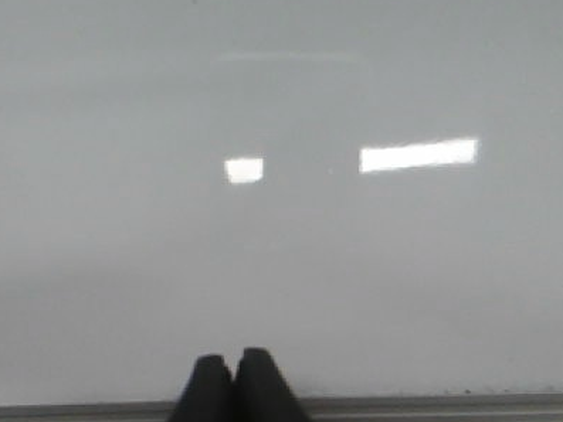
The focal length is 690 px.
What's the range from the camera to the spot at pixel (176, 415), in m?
Close to 0.091 metres.
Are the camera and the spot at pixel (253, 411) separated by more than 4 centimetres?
yes
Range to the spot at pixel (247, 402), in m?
I'd estimate 0.094 metres.
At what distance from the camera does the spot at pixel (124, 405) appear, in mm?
185 millimetres or so.
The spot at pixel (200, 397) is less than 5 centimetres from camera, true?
no
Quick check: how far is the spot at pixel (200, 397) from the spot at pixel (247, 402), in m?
Roughly 0.007 metres.
